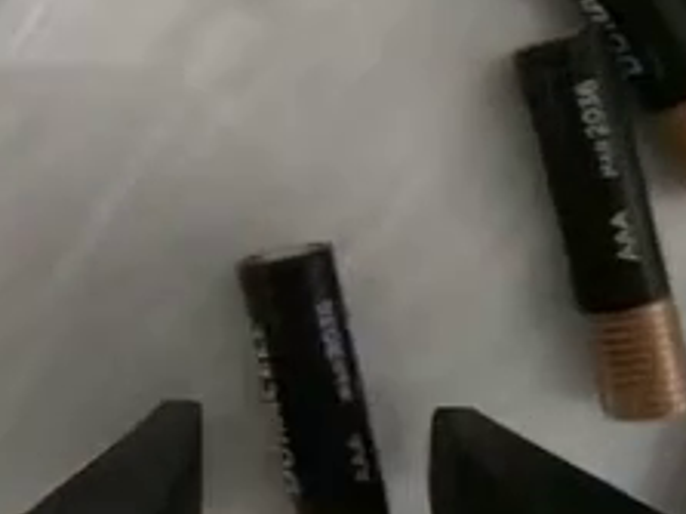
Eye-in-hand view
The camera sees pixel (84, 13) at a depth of 9.5 centimetres.
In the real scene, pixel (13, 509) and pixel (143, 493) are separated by 2.5 centimetres, point to point.
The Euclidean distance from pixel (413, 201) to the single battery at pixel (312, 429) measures 2.7 centimetres.
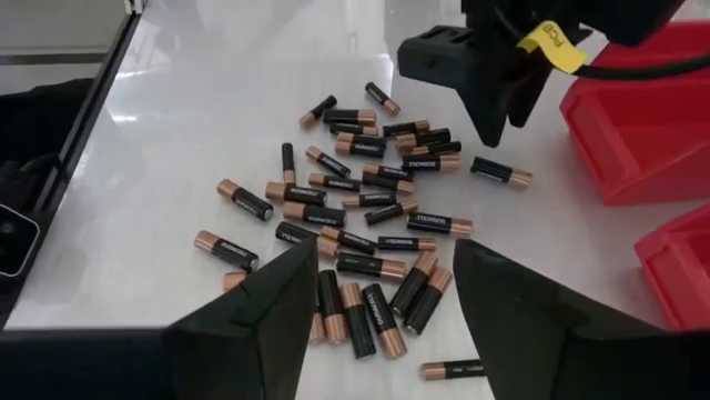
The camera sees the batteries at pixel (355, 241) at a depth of 26.8 centimetres.
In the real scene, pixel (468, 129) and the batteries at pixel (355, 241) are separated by 16.0 centimetres, point to point.
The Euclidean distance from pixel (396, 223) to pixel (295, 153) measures 11.1 centimetres.
